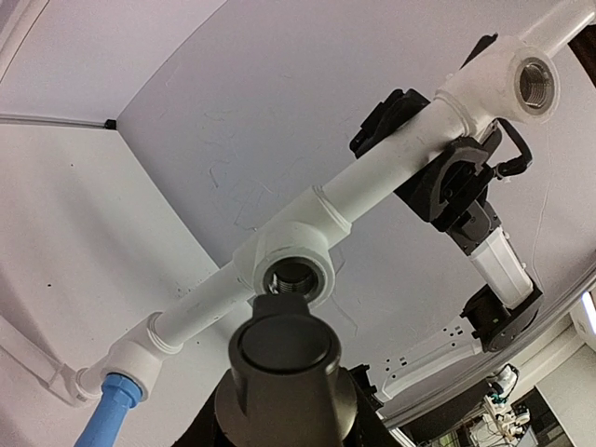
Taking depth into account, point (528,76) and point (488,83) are 1.1 inches apart.
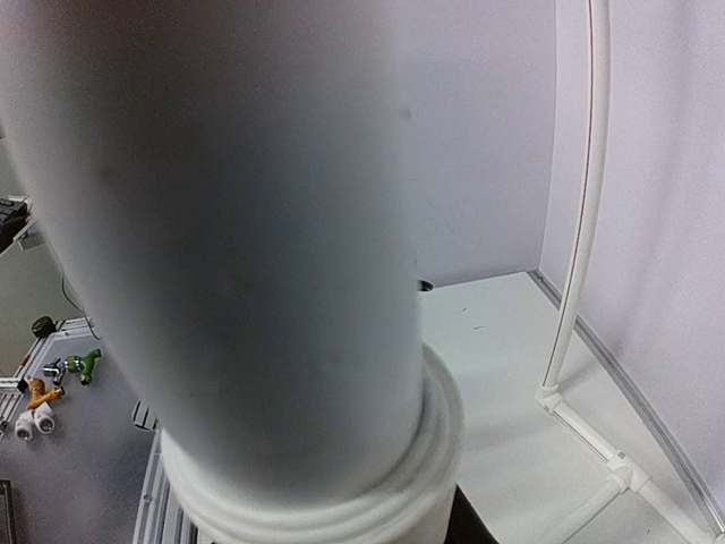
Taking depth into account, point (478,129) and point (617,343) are 19.9 inches apart.
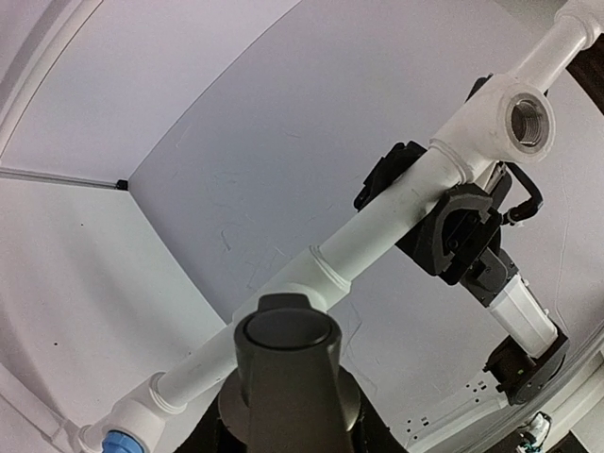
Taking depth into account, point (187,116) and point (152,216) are 9.9 inches apart.
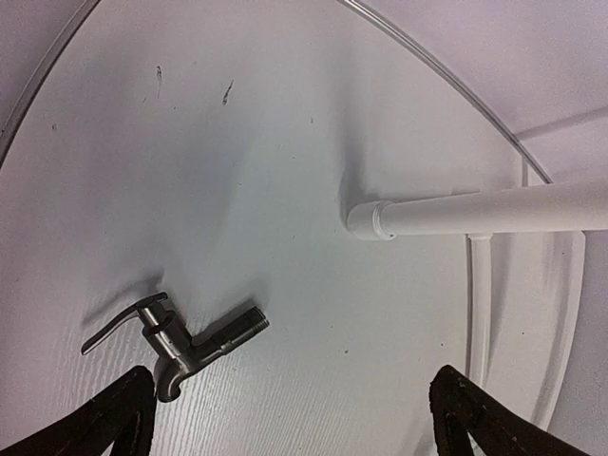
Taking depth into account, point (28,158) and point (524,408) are 33.2 inches apart.
